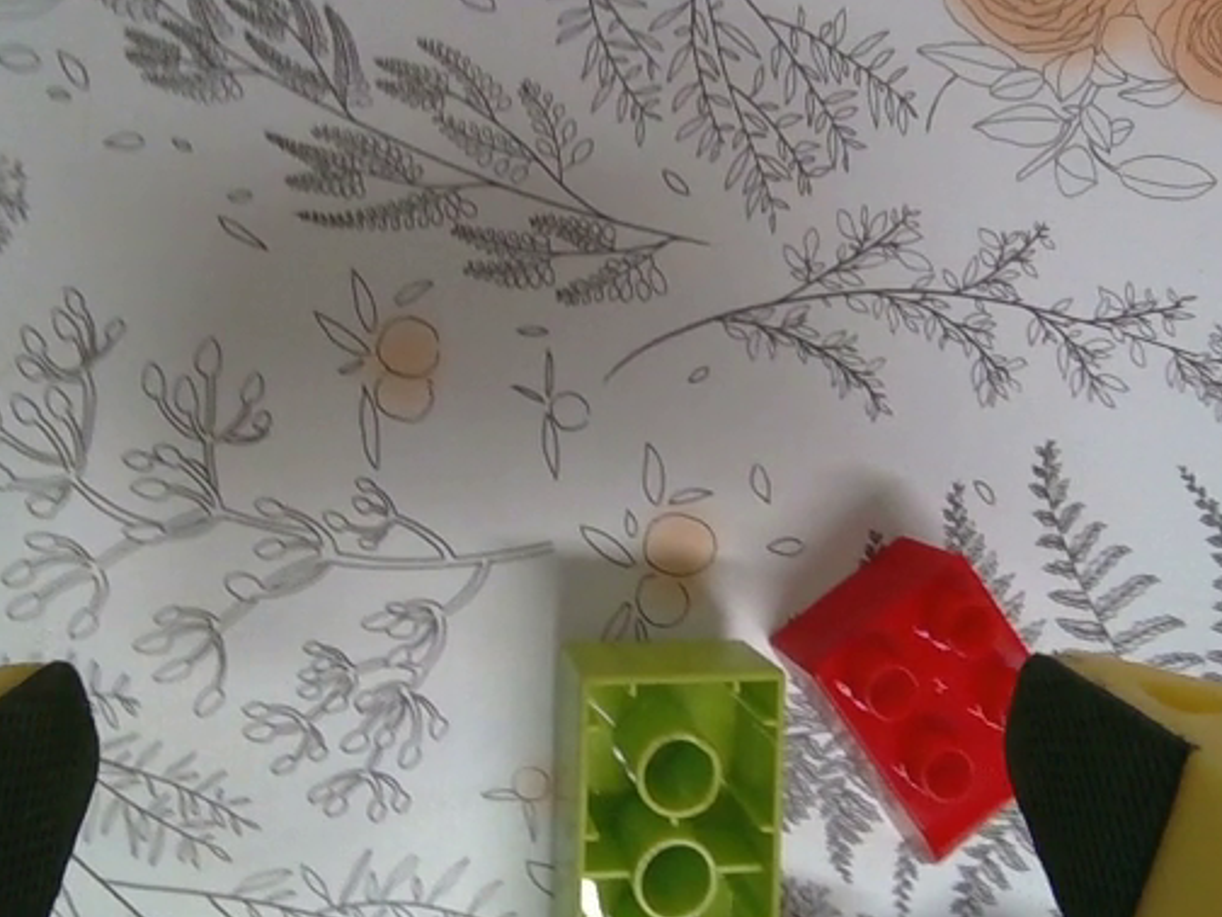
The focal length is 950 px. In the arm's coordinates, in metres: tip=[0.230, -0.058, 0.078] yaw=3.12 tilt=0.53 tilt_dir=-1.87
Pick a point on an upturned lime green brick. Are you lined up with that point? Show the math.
Upturned lime green brick: at (667, 794)
Going straight down, the gripper lands at: (483, 582)
Gap right in the image: about 0.027 m
Gap up in the image: about -0.030 m
Image right, in the arm's axes = (cos(yaw), sin(yaw)) = (cos(3.12), sin(3.12)) = (-1.000, 0.022)
Image up, in the arm's axes = (-sin(yaw), cos(yaw)) = (-0.022, -1.000)
Move = gap right * image right + gap up * image up = 0.027 * (-1.000, 0.022) + (-0.030) * (-0.022, -1.000) = (-0.026, 0.031) m
Target = tip + move = (0.230, -0.058) + (-0.026, 0.031) = (0.204, -0.027) m
Length of the move = sqrt((-0.026)^2 + 0.031^2) = 0.040 m
Lined up (within 0.02 m)? 0.040 >= 0.02, so no
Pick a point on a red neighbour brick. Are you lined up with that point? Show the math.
Red neighbour brick: at (912, 682)
Going straight down, the gripper lands at: (483, 582)
Gap right in the image: about 0.063 m
Gap up in the image: about -0.014 m
Image right, in the arm's axes = (cos(yaw), sin(yaw)) = (cos(3.12), sin(3.12)) = (-1.000, 0.022)
Image up, in the arm's axes = (-sin(yaw), cos(yaw)) = (-0.022, -1.000)
Move = gap right * image right + gap up * image up = 0.063 * (-1.000, 0.022) + (-0.014) * (-0.022, -1.000) = (-0.063, 0.015) m
Target = tip + move = (0.230, -0.058) + (-0.063, 0.015) = (0.167, -0.043) m
Length of the move = sqrt((-0.063)^2 + 0.015^2) = 0.065 m
Lined up (within 0.02 m)? 0.065 >= 0.02, so no
